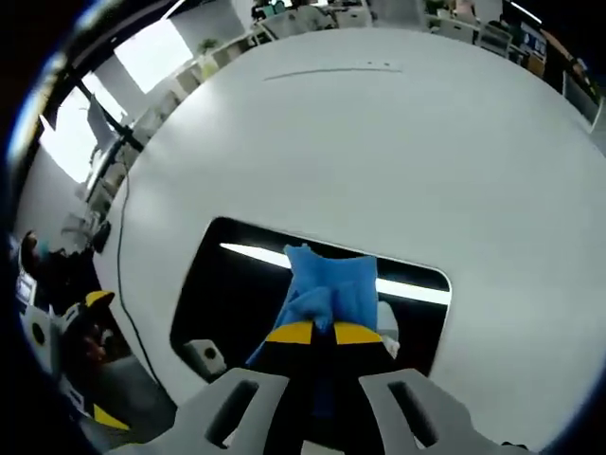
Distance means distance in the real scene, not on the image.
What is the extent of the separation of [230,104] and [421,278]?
43.8 cm

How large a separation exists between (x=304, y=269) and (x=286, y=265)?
0.035 metres

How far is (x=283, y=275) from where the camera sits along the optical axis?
15.1cm

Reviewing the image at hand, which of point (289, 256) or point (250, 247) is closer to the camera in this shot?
point (289, 256)

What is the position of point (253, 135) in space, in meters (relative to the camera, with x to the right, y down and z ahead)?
(-0.083, -0.135, 0.248)

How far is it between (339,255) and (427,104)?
0.241 m

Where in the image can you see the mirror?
(227, 294)

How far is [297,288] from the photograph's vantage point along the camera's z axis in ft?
0.391

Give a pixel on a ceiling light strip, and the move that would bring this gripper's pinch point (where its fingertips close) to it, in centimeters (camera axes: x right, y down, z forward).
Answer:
[256,253], offset (-6.0, -3.7, 3.7)

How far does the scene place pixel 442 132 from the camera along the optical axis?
0.175 metres

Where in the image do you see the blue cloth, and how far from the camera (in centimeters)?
(329, 284), 11.6 centimeters

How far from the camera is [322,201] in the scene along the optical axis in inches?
6.85

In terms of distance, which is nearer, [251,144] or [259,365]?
[259,365]

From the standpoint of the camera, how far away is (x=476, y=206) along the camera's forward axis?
0.134 m

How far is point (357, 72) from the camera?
0.886 ft

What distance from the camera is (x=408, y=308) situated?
0.117 m

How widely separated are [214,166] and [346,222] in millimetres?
201

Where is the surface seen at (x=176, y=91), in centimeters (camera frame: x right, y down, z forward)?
(-283.3, -291.6, 263.3)

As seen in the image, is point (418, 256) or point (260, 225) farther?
point (260, 225)

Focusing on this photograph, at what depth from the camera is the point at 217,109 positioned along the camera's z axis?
0.342 metres
